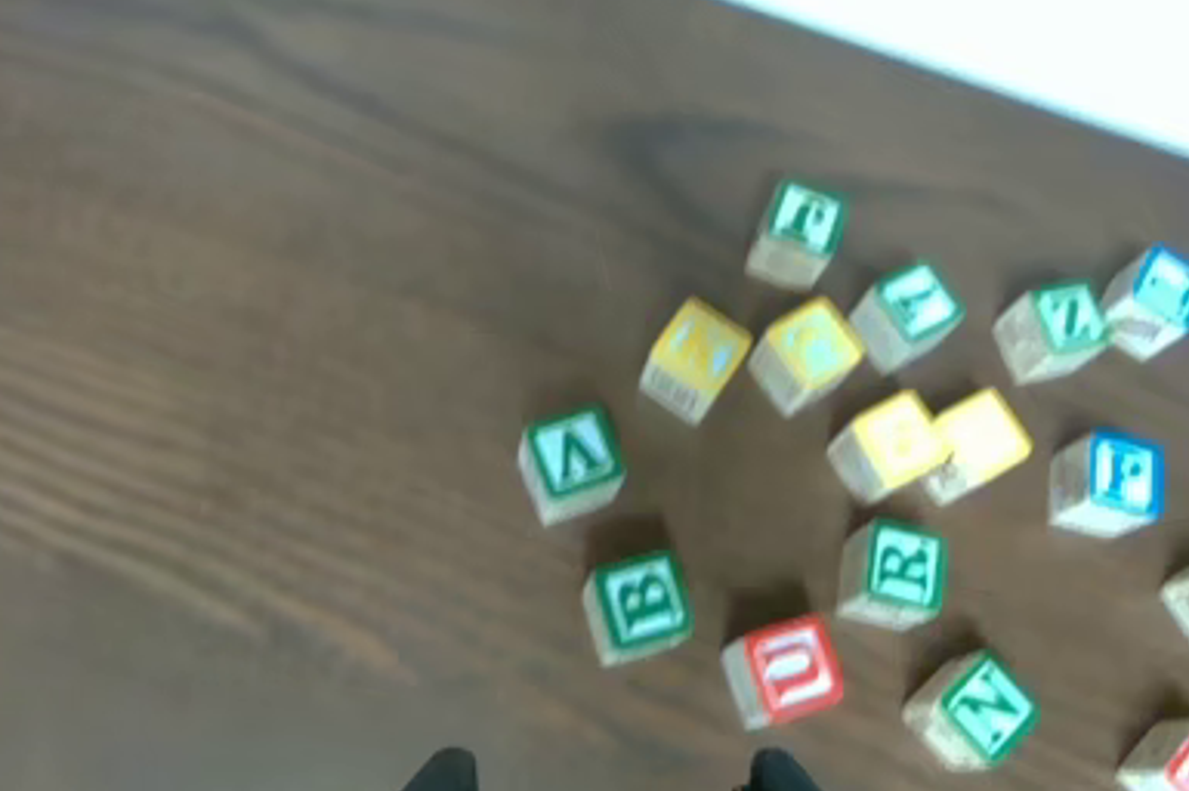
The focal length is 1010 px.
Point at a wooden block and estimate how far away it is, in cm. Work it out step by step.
Location: (909, 313)
Edge pixels: (886, 280), (925, 350)
Size in pixels = √((925 − 886)² + (350 − 280)²) = 80 px
Physical size ≈ 3.3 cm
Depth = focal length × physical size / size in pixels = 1010 × 3.3 / 80 = 41.7 cm
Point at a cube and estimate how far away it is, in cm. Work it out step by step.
Location: (785, 678)
Edge pixels: (734, 689), (836, 655)
Size in pixels = √((836 − 734)² + (689 − 655)²) = 108 px
Physical size ≈ 3.8 cm
Depth = focal length × physical size / size in pixels = 1010 × 3.8 / 108 = 35.5 cm
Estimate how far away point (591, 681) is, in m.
0.369
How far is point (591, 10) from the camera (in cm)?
47.2
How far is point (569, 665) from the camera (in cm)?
37.0
